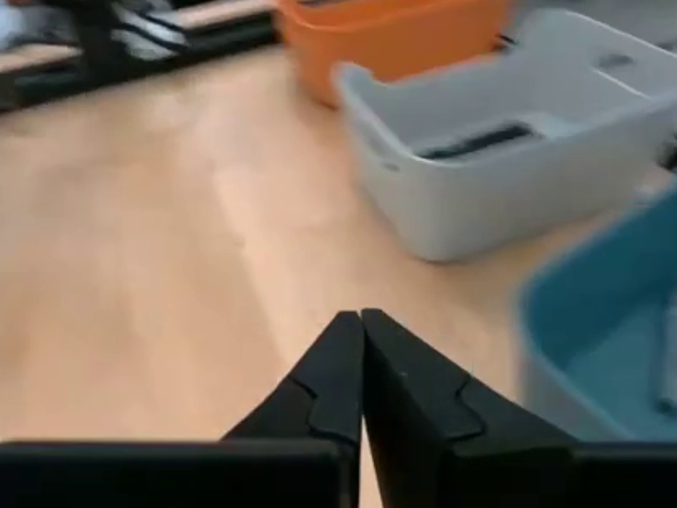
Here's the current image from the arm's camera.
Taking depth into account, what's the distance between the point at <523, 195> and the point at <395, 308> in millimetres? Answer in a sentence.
A straight line from the point at <523, 195> to the point at <395, 308> would be 97 mm long.
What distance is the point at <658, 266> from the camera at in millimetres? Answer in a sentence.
The distance from the camera to the point at <658, 266> is 283 mm.
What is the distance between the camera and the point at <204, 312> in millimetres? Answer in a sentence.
From where the picture was taken, the point at <204, 312> is about 318 mm away.
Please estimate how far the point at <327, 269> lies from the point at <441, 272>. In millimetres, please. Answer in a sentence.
The distance of the point at <327, 269> from the point at <441, 272> is about 71 mm.
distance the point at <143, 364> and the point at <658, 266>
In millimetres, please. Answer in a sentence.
Taking depth into account, the point at <143, 364> and the point at <658, 266> are 280 mm apart.
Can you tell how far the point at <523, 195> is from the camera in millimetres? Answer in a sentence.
The point at <523, 195> sits 308 mm from the camera.
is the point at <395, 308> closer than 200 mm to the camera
No.
